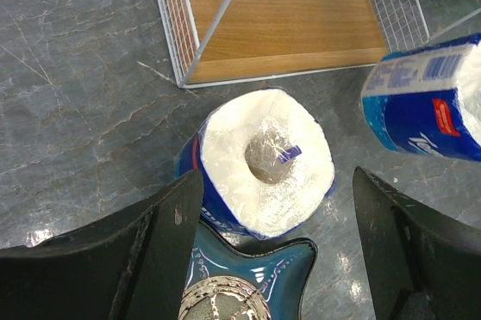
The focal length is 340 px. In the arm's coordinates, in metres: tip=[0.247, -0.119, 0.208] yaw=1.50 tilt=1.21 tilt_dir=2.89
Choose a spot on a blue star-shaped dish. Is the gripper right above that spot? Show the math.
Blue star-shaped dish: pixel (251, 297)
Spot straight below the gripper: (222, 195)
Offset right in the image ≈ 0.062 m
Offset up in the image ≈ -0.085 m
Image right, in the arm's axes = (cos(yaw), sin(yaw)) = (cos(1.50), sin(1.50)) = (0.071, 0.997)
Image up, in the arm's axes = (-sin(yaw), cos(yaw)) = (-0.997, 0.071)
Move = offset right · image right + offset up · image up = 0.062 · (0.071, 0.997) + (-0.085) · (-0.997, 0.071) = (0.089, 0.056) m
New position = tip + move = (0.247, -0.119) + (0.089, 0.056) = (0.336, -0.063) m
Length of the move = √(0.089² + 0.056²) = 0.105 m
Lined up (within 0.02 m)? 0.105 ≥ 0.02, so no
